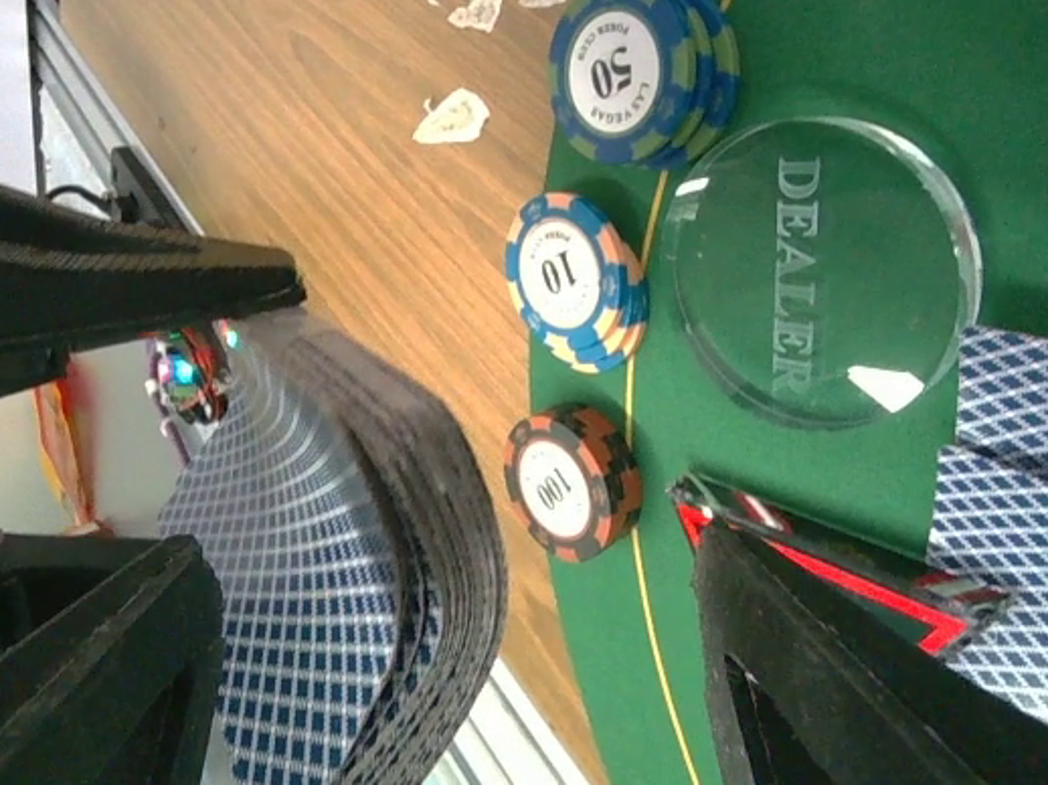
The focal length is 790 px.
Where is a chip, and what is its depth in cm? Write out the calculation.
Location: (571, 472)
Opposite edges: (539, 413), (606, 547)
Size in the image = sqrt((606 - 539)**2 + (547 - 413)**2) = 150 px
True size ~ 3.7 cm
Depth = focal length * true size / size in the image = 790 * 3.7 / 150 = 19.5 cm
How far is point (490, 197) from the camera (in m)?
0.231
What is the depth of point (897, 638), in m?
0.066
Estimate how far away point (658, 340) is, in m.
0.189
